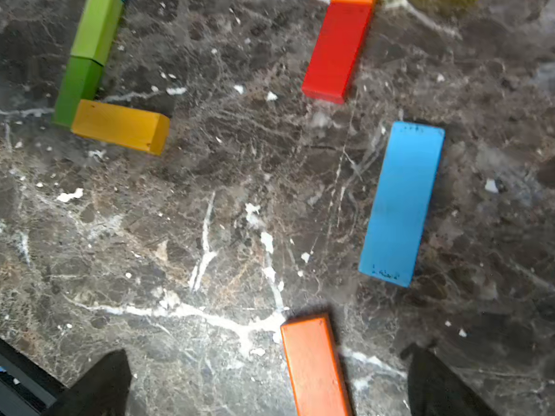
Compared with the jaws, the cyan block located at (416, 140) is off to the right.
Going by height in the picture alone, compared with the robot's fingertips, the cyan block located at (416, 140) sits higher.
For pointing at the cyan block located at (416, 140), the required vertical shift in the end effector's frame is up.
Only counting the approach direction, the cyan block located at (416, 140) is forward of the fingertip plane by 4.5 in.
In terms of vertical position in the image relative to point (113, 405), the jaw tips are further up.
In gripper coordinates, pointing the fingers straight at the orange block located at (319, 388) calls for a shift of 1.3 in to the right and 3.7 in down.
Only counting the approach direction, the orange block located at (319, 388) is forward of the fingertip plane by 2.1 in.
